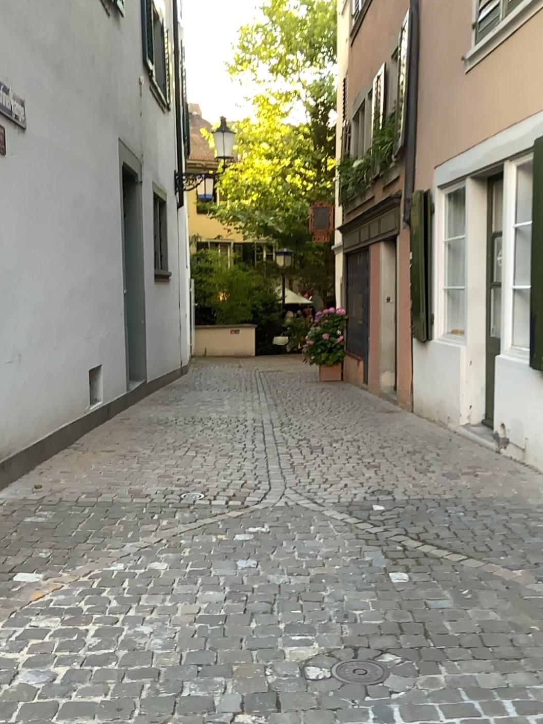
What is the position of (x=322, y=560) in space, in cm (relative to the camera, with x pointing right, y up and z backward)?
(24, -91, -376)

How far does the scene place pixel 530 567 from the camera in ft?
11.7

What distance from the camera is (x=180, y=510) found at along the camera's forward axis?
4.66 metres

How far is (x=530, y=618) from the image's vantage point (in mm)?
3030

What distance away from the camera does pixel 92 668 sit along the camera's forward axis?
105 inches

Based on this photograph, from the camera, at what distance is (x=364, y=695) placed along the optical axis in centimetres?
247

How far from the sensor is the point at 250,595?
10.9 feet

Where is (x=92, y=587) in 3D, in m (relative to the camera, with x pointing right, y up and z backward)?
(-0.74, -0.93, -3.40)

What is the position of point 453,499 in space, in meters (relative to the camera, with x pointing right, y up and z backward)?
(1.08, -0.81, -4.83)

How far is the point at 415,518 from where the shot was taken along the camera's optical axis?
14.6 feet

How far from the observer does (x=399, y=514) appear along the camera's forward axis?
4.52 metres

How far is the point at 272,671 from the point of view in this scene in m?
2.63
